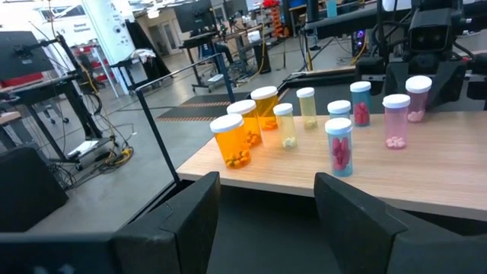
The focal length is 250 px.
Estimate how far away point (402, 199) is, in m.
0.23
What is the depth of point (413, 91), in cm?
30.5
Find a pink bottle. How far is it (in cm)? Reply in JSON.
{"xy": [396, 102], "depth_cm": 26.8}
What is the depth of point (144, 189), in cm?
167.7
